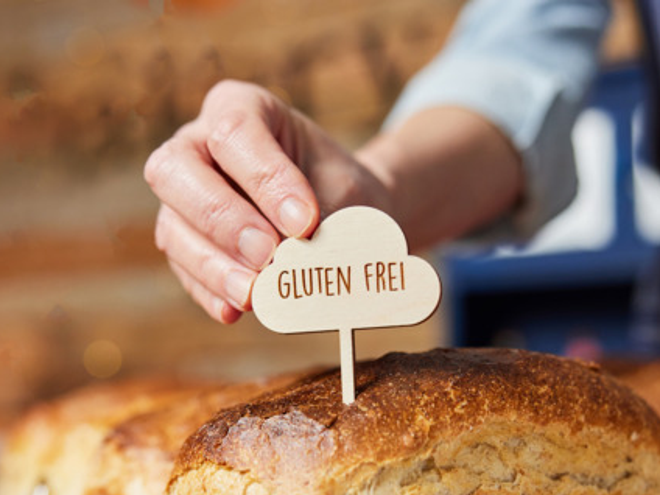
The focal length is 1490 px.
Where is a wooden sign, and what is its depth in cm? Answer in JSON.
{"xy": [346, 282], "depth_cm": 46.9}
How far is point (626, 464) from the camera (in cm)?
50.9
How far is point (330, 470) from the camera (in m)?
0.458
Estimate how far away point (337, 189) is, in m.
0.567
